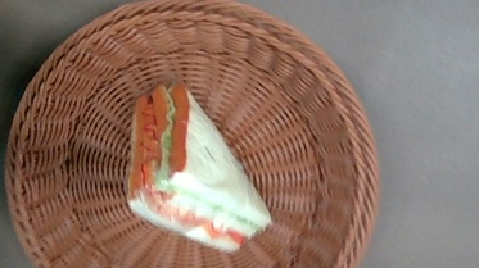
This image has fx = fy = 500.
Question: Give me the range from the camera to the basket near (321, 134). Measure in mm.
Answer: 398 mm

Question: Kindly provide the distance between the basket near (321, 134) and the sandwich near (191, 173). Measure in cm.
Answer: 14 cm

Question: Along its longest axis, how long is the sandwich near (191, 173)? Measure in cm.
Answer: 14 cm

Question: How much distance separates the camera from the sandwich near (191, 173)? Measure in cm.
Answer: 31 cm

